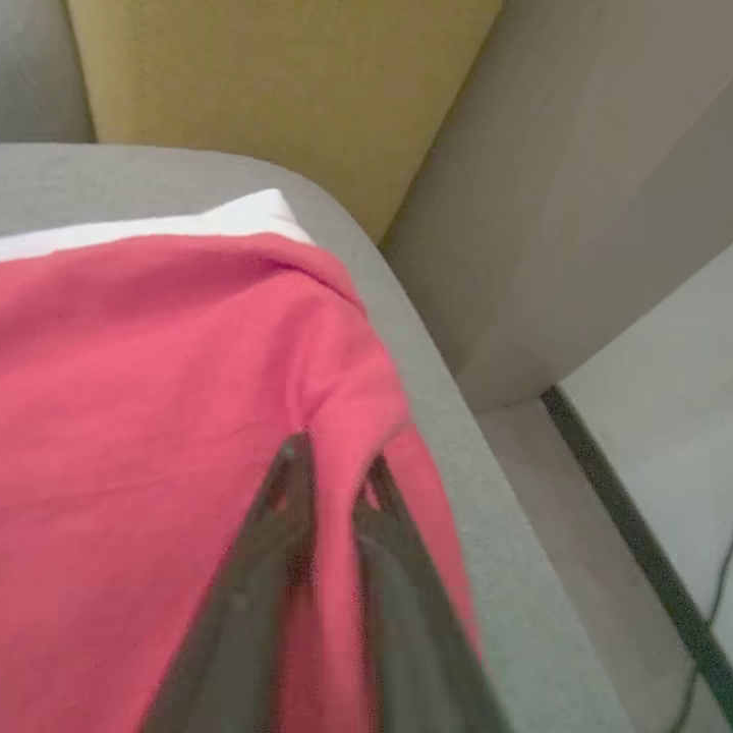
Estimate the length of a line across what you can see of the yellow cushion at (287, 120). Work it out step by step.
Actual size ~ 30.5 cm
Edge pixels: (94, 120), (441, 120)
Apparent size = 441 - 94 = 347 px
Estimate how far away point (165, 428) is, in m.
0.150
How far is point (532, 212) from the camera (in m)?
0.451
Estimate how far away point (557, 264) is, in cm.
44.5
